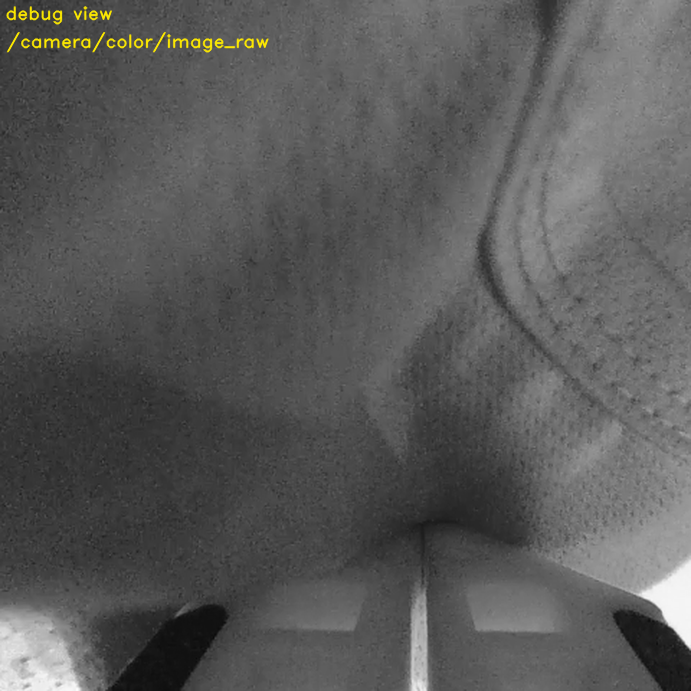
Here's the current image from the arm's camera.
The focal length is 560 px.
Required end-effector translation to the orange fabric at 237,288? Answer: 0.9 inches left / 1.9 inches up / 0.1 inches back
